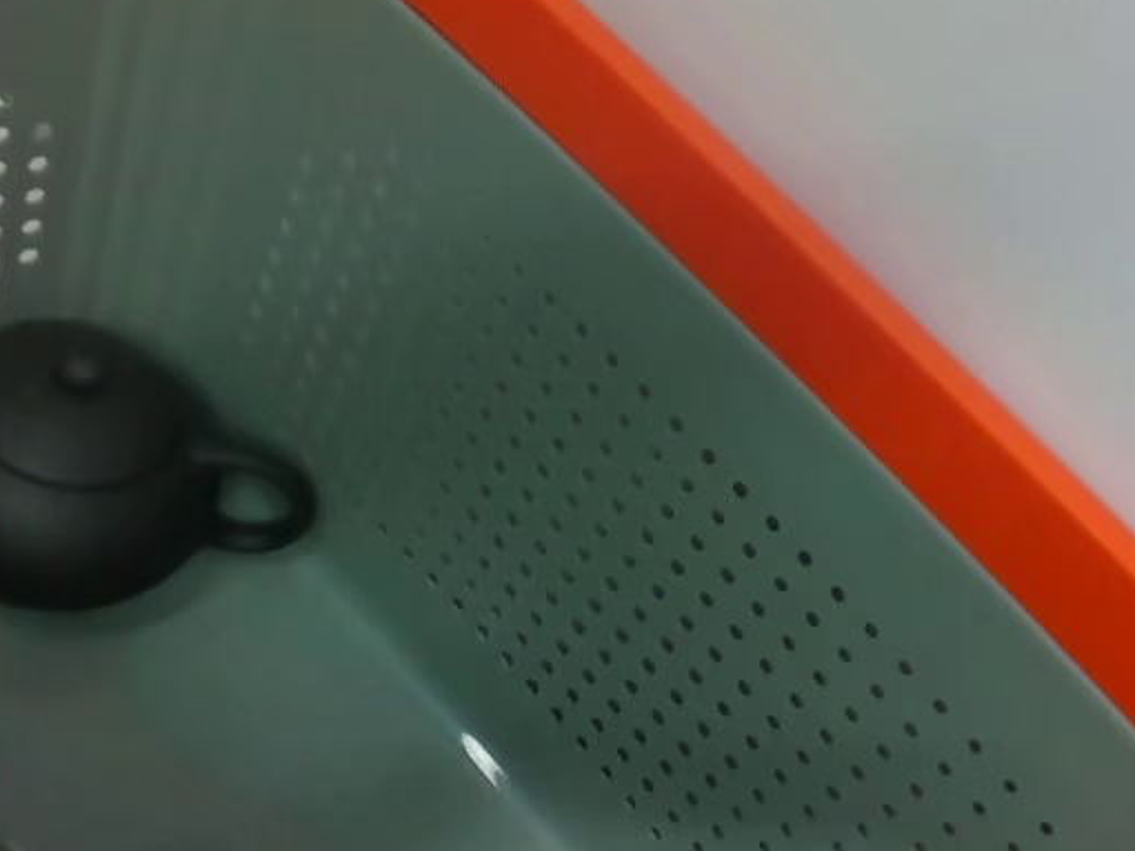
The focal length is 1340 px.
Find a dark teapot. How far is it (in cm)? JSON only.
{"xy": [56, 467], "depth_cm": 32.9}
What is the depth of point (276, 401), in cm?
37.7
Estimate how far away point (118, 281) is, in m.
0.37
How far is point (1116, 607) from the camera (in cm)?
24.2
